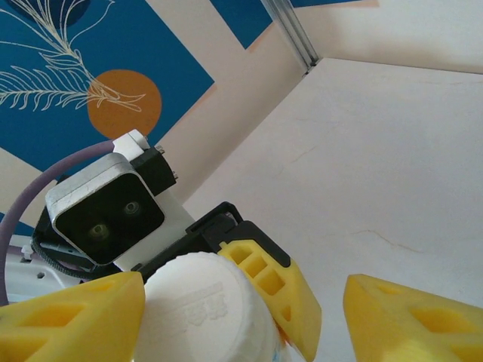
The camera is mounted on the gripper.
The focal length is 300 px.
* **the white cap separation from fingertips (mm):** 17
